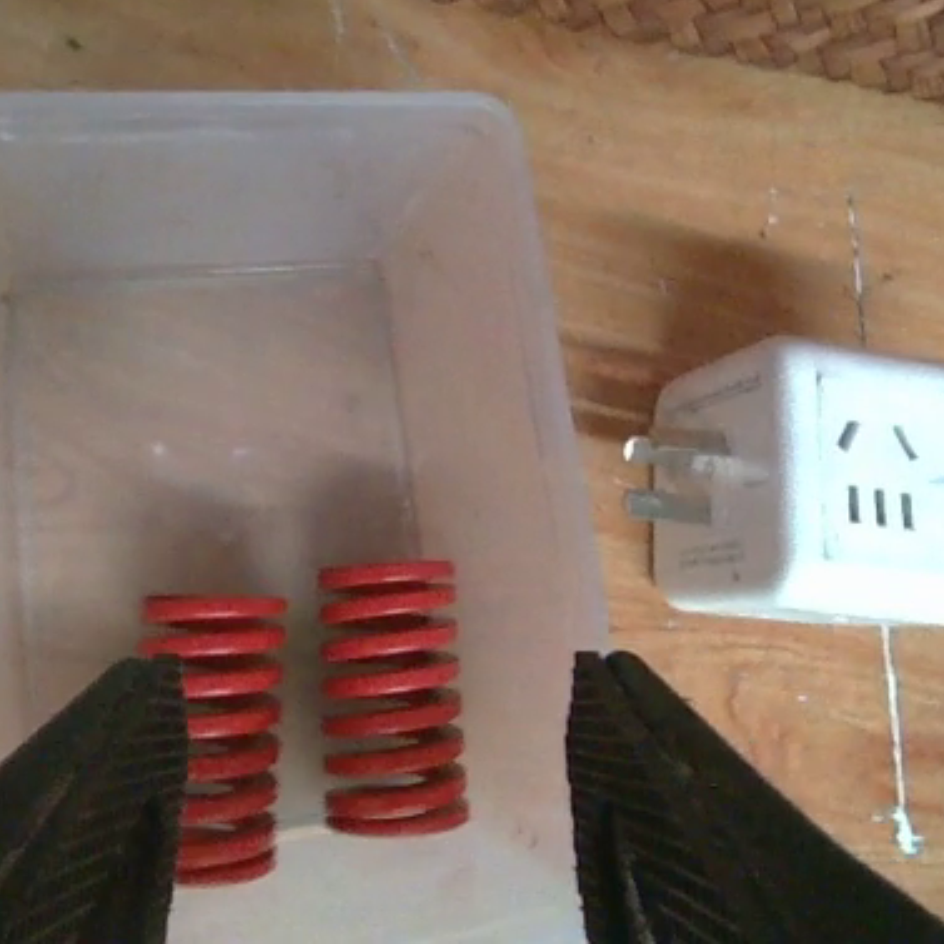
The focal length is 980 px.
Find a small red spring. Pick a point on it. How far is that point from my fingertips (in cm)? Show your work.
Where the fingertips would meet: pixel (372, 698), depth ≈ 9.5 cm
Small red spring: pixel (389, 669), depth ≈ 19.4 cm
Forward = object depth − fingertip depth = 19.4 − 9.5 = 9.9 cm
Right of the fingertips ≈ 0.4 cm
Down from the fingertips ≈ 2.9 cm
Straight-line distance = √(forward² + right² + down²) = √(9.9² + 0.4² + 2.9²) = 10.3 cm
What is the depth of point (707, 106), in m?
0.283
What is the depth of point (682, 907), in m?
0.063
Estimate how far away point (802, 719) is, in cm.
24.2
